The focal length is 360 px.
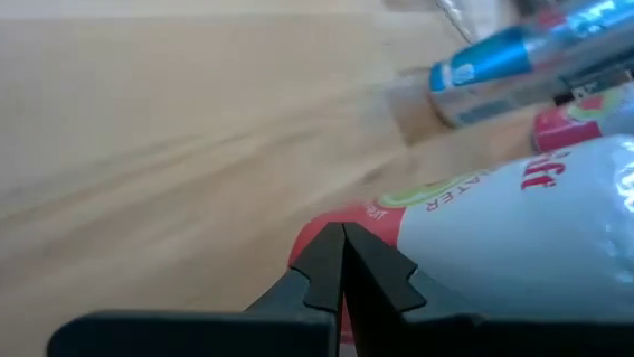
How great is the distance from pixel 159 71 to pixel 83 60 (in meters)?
0.025

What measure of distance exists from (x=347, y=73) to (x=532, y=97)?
0.375 ft

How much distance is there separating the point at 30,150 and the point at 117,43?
48mm

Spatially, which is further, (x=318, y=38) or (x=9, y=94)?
(x=318, y=38)

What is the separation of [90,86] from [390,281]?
111 mm

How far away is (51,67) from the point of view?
0.110 meters

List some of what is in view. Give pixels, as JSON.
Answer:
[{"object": "can", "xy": [490, 241]}]

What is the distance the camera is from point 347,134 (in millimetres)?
196

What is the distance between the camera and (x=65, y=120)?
0.109 meters

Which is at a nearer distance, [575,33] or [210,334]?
[210,334]

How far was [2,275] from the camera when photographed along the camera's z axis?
9.2 centimetres

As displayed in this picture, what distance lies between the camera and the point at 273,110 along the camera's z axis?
0.543ft

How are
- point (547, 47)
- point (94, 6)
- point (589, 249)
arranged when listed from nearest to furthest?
point (589, 249)
point (94, 6)
point (547, 47)

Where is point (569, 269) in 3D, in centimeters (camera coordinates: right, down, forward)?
(4.9, 1.7, 7.0)

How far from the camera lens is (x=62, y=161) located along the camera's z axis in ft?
0.349

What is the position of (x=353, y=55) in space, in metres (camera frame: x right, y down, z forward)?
(0.022, -0.074, 0.218)

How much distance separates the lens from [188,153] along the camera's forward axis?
133 mm

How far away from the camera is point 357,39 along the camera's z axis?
0.734ft
